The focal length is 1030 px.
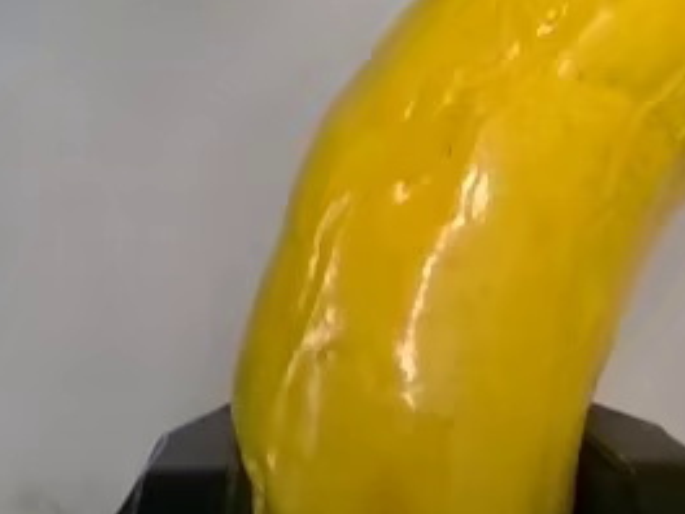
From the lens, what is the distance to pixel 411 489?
0.066 meters

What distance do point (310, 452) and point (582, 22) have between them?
3.7 cm

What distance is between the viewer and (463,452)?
67 mm

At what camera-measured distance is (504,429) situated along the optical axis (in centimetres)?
6.8

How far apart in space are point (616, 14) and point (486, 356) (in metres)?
0.028

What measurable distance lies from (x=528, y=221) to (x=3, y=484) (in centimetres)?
9.6

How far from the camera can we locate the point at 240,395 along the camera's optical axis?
77 millimetres

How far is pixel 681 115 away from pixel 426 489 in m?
0.035

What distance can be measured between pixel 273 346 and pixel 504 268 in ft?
0.058

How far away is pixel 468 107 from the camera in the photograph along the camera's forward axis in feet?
0.245

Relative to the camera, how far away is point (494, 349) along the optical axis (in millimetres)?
69

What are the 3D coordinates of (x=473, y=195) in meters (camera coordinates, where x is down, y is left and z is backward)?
(-0.004, -0.009, -0.072)

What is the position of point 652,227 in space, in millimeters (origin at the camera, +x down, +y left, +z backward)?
(-2, -24, -79)

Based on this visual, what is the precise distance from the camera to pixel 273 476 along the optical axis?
0.233 feet

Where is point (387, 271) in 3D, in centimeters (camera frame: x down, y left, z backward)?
(0.1, -0.3, -7.1)

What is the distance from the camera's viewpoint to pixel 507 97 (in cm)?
7.4

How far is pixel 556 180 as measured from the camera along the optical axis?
2.89 inches
